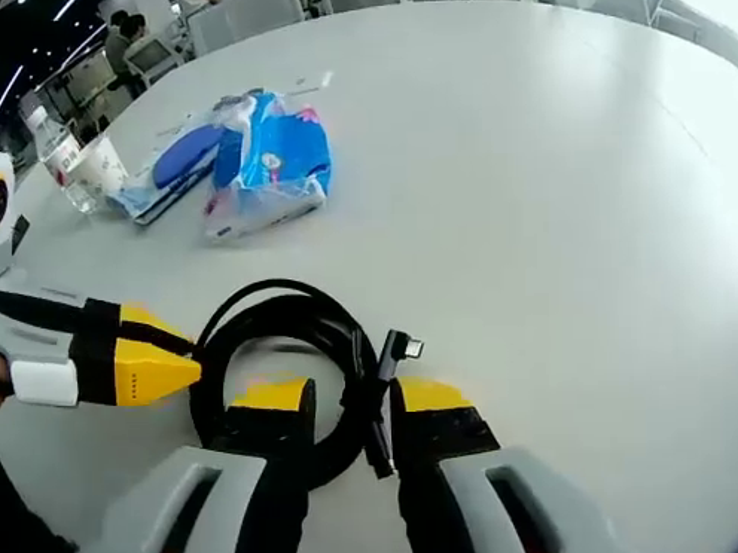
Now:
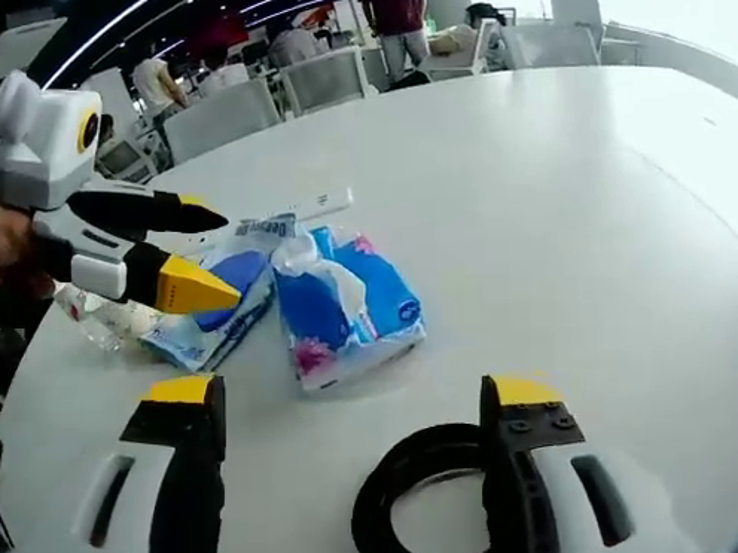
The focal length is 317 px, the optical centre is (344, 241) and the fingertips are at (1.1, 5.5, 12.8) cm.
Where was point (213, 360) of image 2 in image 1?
[154, 210]
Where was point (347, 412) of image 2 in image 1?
[228, 260]
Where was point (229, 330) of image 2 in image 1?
[174, 186]
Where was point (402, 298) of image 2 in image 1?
[317, 160]
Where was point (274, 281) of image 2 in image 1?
[221, 147]
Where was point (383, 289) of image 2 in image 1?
[303, 151]
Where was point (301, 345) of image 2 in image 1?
[214, 195]
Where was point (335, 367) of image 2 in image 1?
[230, 216]
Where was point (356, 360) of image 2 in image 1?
[247, 208]
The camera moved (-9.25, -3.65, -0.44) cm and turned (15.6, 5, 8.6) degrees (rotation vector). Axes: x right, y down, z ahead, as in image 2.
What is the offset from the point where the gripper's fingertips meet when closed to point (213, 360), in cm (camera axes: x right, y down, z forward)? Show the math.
Match in image 1: (154, 210)
Lens distortion: too large to triangulate
Depth ~ 25.9 cm
Right of the camera ~ -12.1 cm
Down from the camera ~ 11.0 cm
Offset = (right, down, depth) - fingertips = (-12.1, 11.0, 25.9) - (1.1, 5.5, 12.8) = (-13.2, 5.5, 13.1) cm
Between the fingers? no
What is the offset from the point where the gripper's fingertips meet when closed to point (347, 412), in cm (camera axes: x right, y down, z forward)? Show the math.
Match in image 1: (228, 260)
Lens distortion: significant, but it mostly cancels in the depth
Corrected for the turn = (228, 260) rotated by (-15.6, -5, -8.6) degrees = (198, 374)
Disparity in x = 198 - 347 = -149 px
Pixels from centre = 198 - 344 = -146 px
Depth = (focal length * move right - pixels from centre * move ahead) / disparity = (317 * (-9.25) - (-146) * (-0.44)) / (-149) = (-2932.25 - 64.24) / (-149) = -2996.49 / (-149) = 20.1 cm
Right of the camera ~ 0.2 cm
Down from the camera ~ 12.2 cm
Offset = (right, down, depth) - fingertips = (0.2, 12.2, 20.1) - (1.1, 5.5, 12.8) = (-0.9, 6.7, 7.3) cm
Between the fingers? no
